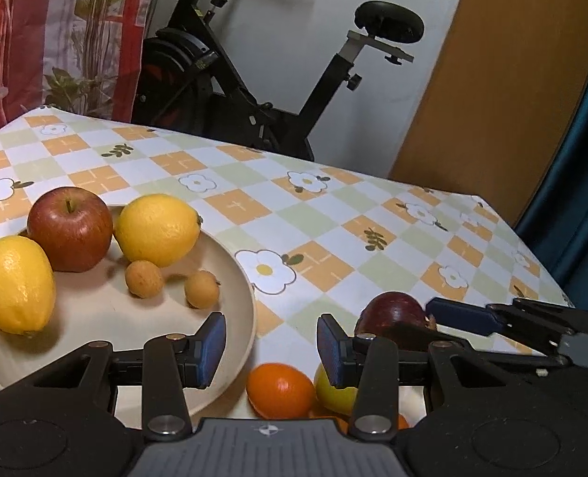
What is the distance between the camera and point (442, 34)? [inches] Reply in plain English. In camera coordinates, point (442, 34) has a depth of 39.8 in.
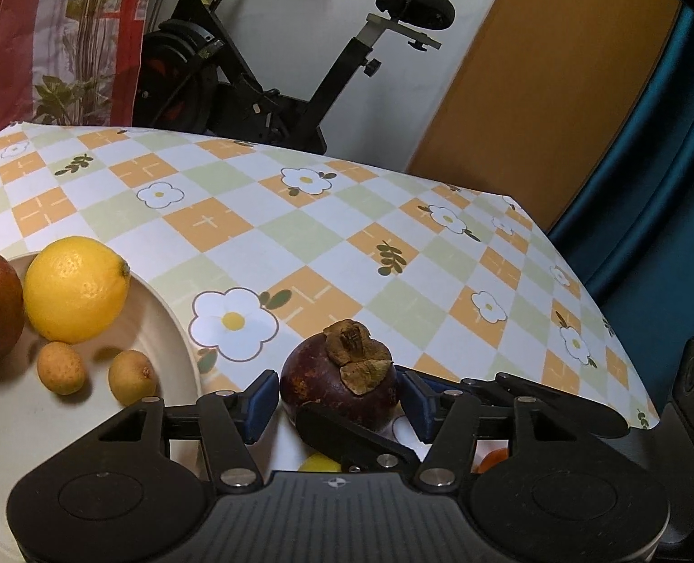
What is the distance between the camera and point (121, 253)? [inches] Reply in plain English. In camera coordinates, point (121, 253) has a depth of 7.8 in.
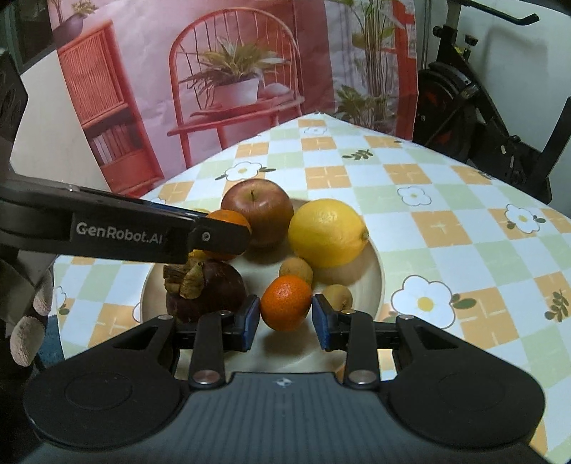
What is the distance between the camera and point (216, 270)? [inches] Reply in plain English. In camera coordinates, point (216, 270) has a depth of 6.6 in.
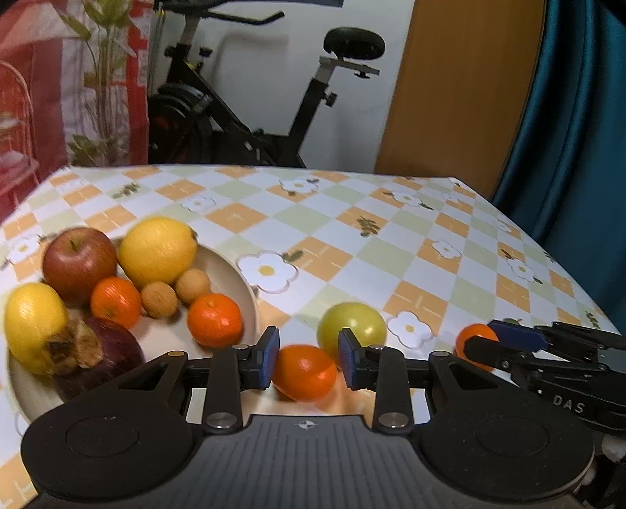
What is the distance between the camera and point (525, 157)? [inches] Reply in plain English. In camera coordinates, point (525, 157) has a depth of 20.8 in.
